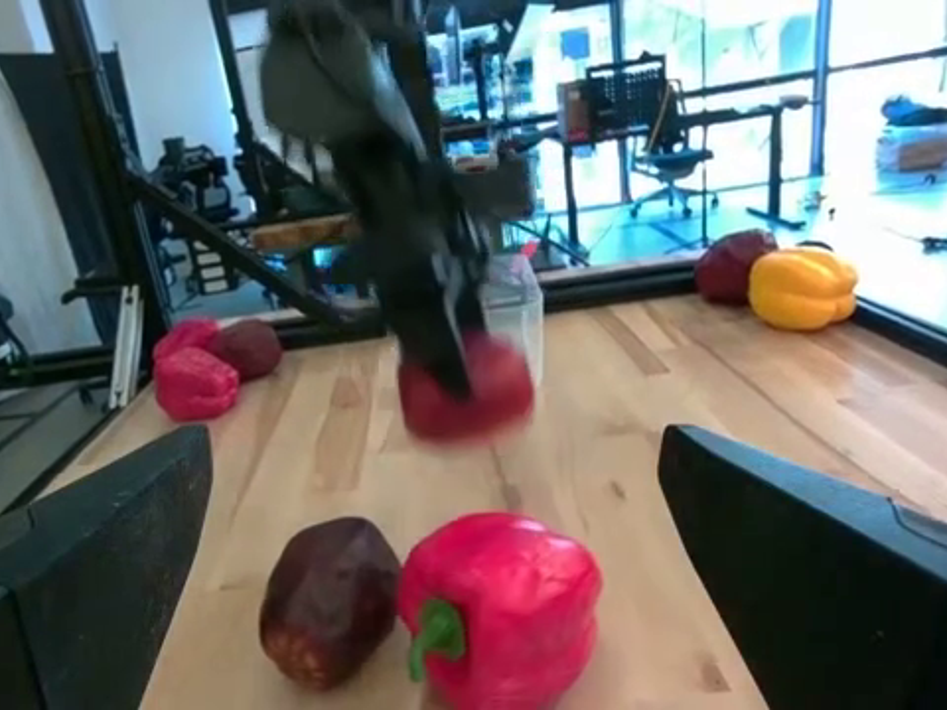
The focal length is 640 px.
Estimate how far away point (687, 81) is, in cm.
372.7
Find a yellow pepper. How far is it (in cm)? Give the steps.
Position in the image: (803, 279)
Edge pixels: (803, 247), (803, 330)
Apparent size = 330 - 247 = 83 px
Real size ~ 7.6 cm
Depth = focal length * real size / apparent size = 640 * 7.6 / 83 = 58.6 cm
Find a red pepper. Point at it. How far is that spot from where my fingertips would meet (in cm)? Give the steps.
Where the fingertips would meet: at (457, 466), depth ~ 10.9 cm
Red pepper: at (498, 580), depth ~ 24.6 cm
Ahead = object depth - fingertip depth = 24.6 - 10.9 = 13.7 cm
Right of the fingertips ~ 2.9 cm
Down from the fingertips ~ 6.7 cm
Distance = sqrt(ahead**2 + right**2 + down**2) = sqrt(13.7**2 + 2.9**2 + 6.7**2) = 15.5 cm
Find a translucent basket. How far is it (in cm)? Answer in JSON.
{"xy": [509, 292], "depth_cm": 53.1}
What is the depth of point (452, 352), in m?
0.359
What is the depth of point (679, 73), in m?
3.712
